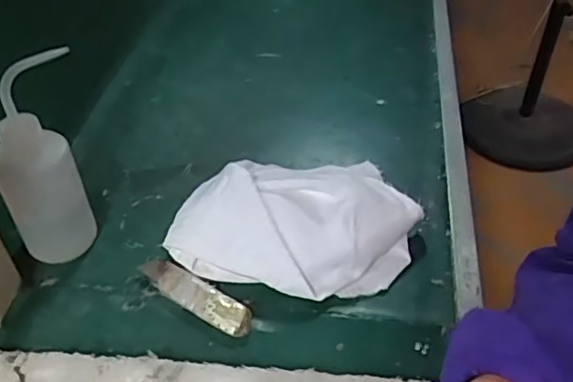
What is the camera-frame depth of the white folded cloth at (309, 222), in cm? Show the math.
Edges: (173, 219), (423, 217)
True size across the line of sight: about 21.9 cm
Size in pixels = sqrt((423 - 173)^2 + (219 - 217)^2) = 250 px
Focal length: about 580 px
Distance = focal length * true size / size in pixels = 580 * 21.9 / 250 = 50.8 cm
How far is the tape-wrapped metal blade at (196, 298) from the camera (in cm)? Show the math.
Edges: (143, 264), (250, 329)
True size across the line of sight: about 10.3 cm
Size in pixels = sqrt((250 - 143)^2 + (329 - 264)^2) = 125 px
Distance = focal length * true size / size in pixels = 580 * 10.3 / 125 = 47.8 cm
